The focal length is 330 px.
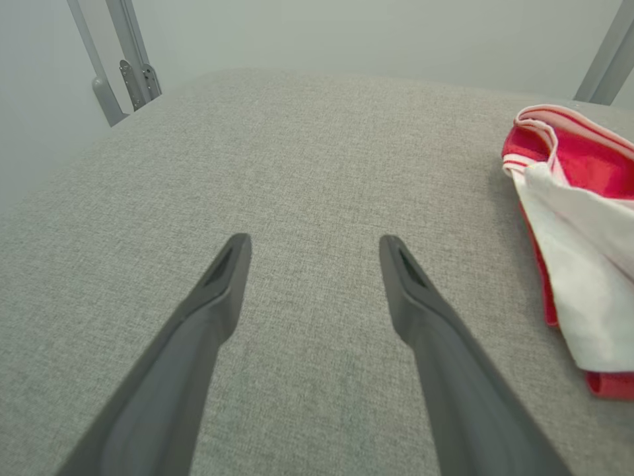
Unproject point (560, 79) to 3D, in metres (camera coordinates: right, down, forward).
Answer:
(0.460, -0.300, 0.600)

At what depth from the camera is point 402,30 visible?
1.992ft

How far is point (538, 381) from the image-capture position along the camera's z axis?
145 mm

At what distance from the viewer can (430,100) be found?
33.0cm

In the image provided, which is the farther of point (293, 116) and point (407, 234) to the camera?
point (293, 116)

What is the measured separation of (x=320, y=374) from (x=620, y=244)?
151 millimetres

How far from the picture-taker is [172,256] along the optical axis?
188mm

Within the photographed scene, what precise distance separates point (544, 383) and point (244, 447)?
13.2 centimetres

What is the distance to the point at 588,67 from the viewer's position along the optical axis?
57.7 centimetres

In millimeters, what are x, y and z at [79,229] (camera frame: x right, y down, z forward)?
(-158, -5, 204)

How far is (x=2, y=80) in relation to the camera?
0.48m

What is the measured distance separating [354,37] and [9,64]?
626 mm

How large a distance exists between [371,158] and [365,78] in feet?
0.61

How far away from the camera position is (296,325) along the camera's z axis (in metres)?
0.16

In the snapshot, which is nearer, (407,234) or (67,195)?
(407,234)

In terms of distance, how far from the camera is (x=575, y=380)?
5.73 inches

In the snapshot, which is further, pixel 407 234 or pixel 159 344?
pixel 407 234

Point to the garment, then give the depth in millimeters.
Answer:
(605, 277), 151 millimeters
